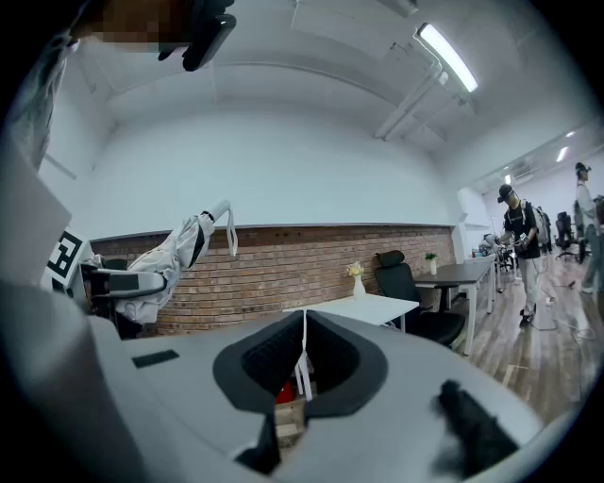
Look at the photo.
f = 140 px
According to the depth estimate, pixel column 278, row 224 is 1.1 m from the camera.
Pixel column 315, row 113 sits 1.5 m from the camera.
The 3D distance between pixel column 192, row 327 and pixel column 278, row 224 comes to 1.1 m.
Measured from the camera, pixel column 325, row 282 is 1.2 m away.
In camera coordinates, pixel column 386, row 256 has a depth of 1.3 m.
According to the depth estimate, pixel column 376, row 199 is 1.4 m from the camera.
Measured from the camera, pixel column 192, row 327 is 0.9 m away.
